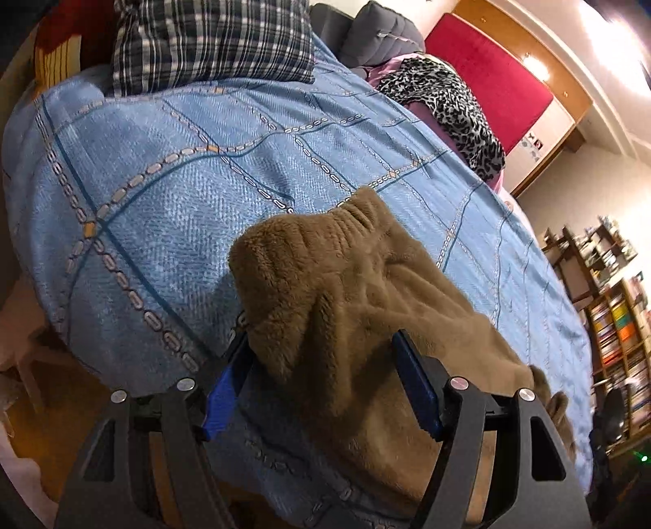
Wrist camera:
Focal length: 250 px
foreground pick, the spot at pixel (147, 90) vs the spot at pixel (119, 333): The spot at pixel (119, 333)
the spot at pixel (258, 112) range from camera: 29.6 centimeters
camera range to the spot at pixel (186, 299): 13.3 centimeters
